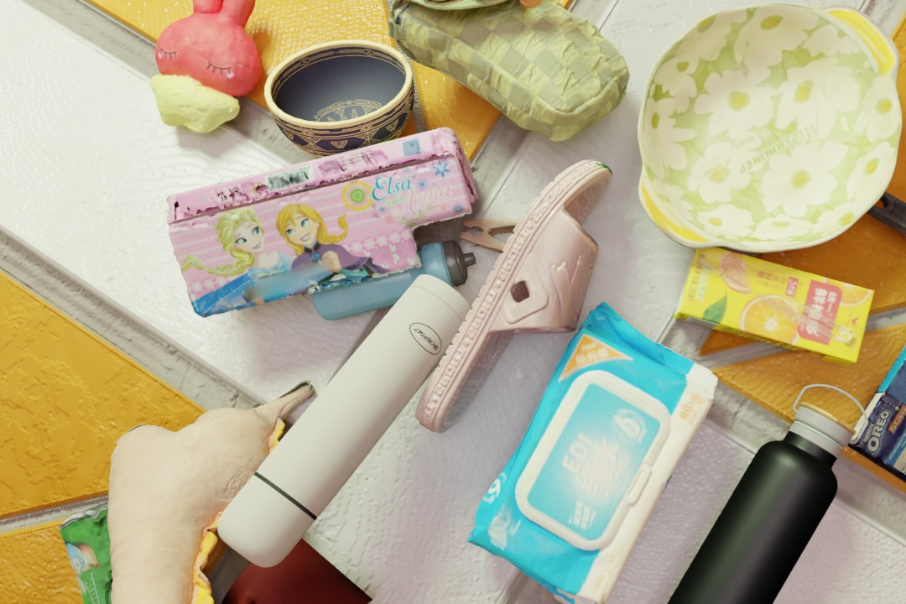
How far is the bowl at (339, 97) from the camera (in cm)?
61.3
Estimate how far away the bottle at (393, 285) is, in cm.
61.2
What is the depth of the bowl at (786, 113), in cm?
58.9
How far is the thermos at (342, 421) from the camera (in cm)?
53.7
